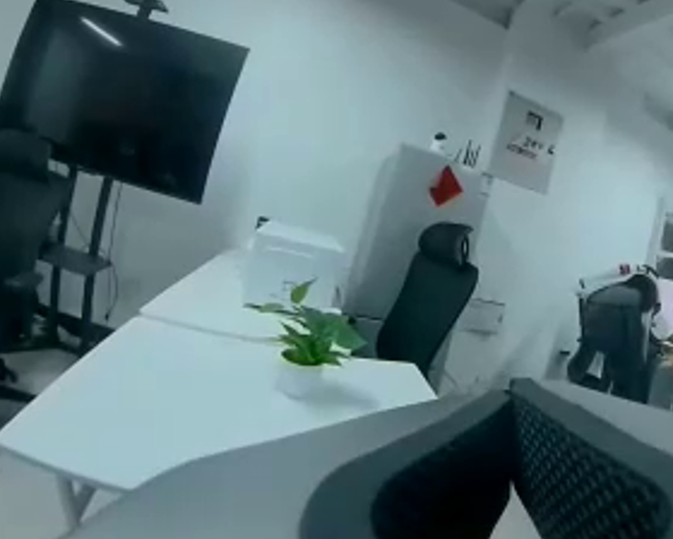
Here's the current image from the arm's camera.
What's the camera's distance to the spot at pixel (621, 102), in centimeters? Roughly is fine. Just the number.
217
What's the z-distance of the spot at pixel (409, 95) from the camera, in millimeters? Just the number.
2132
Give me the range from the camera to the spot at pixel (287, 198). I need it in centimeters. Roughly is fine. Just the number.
222
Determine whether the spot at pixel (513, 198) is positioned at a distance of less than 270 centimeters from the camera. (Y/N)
Y
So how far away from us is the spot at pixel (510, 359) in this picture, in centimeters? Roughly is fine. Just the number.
228
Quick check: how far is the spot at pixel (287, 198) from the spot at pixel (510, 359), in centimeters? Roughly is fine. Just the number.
177
